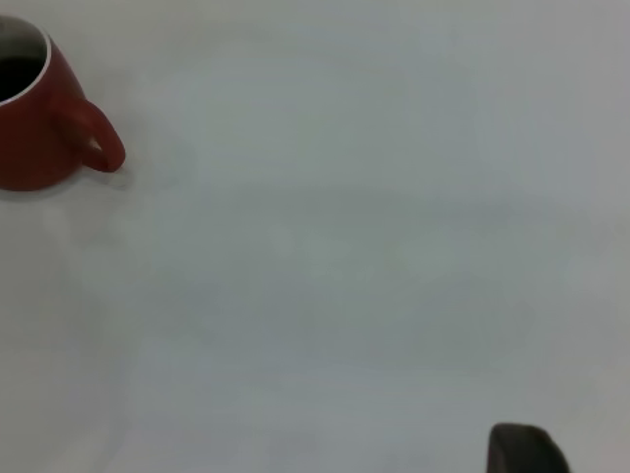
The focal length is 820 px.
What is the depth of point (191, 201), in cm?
57.6
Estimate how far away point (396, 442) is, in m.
0.486
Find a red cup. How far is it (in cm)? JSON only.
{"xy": [23, 142], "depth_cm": 54.0}
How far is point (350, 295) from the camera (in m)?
0.536
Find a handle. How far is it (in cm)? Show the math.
Position in the image: (80, 113)
Opposite edges: (68, 97), (113, 170)
Size in the image = √((113 − 68)² + (170 − 97)²) = 86 px
Real size ≈ 6.0 cm
Depth = focal length × real size / size in the image = 820 × 6.0 / 86 = 57.2 cm
